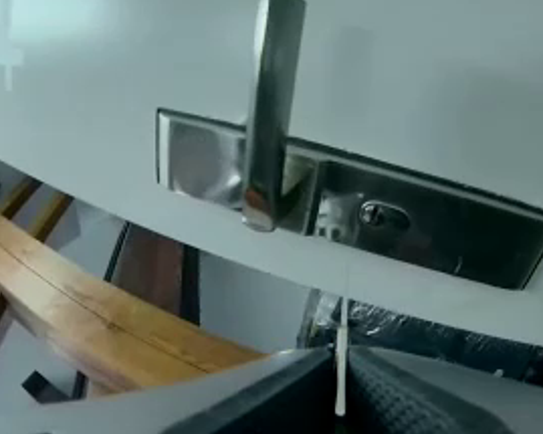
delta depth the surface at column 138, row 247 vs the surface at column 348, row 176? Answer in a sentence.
The camera's distance to the surface at column 138, row 247 is greater than its distance to the surface at column 348, row 176 by 80.3 cm.

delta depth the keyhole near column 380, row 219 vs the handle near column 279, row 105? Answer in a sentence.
The camera's distance to the keyhole near column 380, row 219 is greater than its distance to the handle near column 279, row 105 by 6.3 cm.

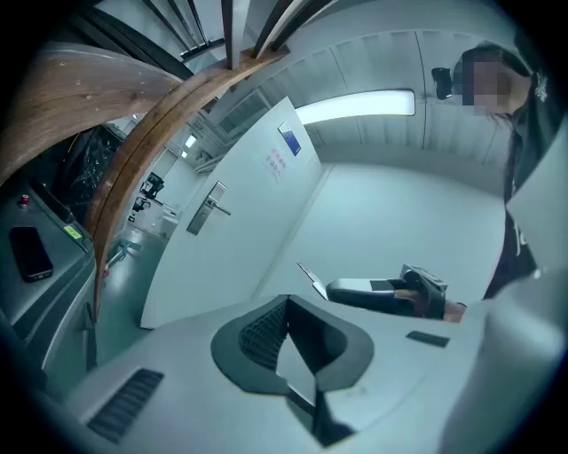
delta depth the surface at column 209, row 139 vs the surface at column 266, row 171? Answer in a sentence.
The camera's distance to the surface at column 209, row 139 is greater than its distance to the surface at column 266, row 171 by 206.9 cm.

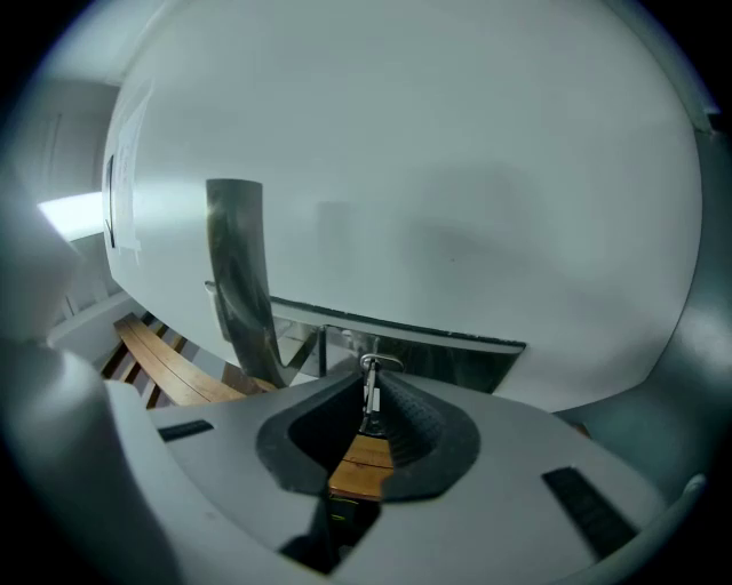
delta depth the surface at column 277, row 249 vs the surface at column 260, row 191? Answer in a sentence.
The camera's distance to the surface at column 277, row 249 is greater than its distance to the surface at column 260, row 191 by 3.7 cm.

